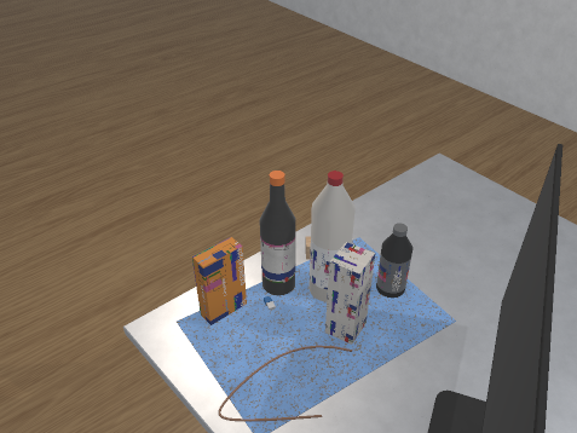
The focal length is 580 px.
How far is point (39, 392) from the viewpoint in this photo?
6.002 ft

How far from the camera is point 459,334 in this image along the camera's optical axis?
1202 mm

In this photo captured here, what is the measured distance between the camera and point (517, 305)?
894mm

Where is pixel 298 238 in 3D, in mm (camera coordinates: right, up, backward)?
(25, -58, -1447)

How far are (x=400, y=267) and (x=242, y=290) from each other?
1.130 ft

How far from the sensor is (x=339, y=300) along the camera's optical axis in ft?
3.685

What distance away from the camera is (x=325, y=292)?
4.117ft

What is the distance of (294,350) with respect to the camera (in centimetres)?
116.3

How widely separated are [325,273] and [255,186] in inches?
60.16

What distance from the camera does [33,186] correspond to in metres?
2.706

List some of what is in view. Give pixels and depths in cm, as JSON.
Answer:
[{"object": "box", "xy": [220, 279], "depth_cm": 116.9}, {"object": "monitor", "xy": [506, 408], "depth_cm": 73.0}, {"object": "bottle", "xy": [277, 240], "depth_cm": 118.8}]

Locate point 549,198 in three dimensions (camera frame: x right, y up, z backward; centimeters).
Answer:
(38.8, 2.5, -84.3)

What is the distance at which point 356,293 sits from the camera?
1085 mm
